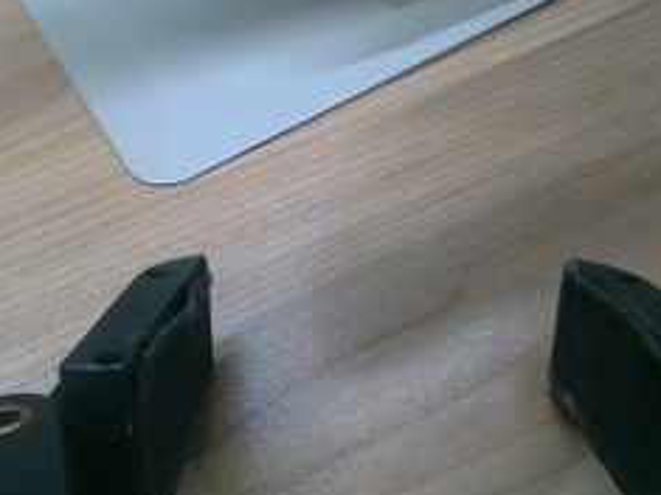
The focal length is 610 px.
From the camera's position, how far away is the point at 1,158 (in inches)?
5.17

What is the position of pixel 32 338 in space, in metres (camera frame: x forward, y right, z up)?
(0.109, -0.054, -0.017)

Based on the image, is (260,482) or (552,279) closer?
(260,482)

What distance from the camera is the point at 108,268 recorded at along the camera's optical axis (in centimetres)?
11.7

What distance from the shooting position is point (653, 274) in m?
0.118

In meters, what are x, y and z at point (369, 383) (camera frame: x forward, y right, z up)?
(0.106, 0.007, -0.024)

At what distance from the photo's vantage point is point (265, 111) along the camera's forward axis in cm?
13.9

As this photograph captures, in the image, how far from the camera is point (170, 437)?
73 mm

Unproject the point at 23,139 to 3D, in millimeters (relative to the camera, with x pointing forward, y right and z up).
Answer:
(134, -68, 24)

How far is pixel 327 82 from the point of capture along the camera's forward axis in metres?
0.143

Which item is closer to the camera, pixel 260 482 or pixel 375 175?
pixel 260 482

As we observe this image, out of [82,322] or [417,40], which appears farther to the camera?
[417,40]

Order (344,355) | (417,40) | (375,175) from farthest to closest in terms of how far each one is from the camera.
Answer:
(417,40) > (375,175) > (344,355)

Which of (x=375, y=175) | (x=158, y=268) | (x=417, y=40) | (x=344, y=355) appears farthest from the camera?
(x=417, y=40)

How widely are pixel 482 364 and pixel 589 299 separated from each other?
28 mm

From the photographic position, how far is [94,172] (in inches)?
5.10

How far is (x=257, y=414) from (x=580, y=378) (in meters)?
0.052

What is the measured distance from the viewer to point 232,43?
151mm

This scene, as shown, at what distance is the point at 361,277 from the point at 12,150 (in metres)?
0.081

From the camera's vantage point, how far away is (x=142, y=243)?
0.395 ft

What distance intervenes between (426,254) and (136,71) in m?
0.082

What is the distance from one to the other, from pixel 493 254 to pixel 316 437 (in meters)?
0.050

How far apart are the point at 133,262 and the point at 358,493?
6.0cm
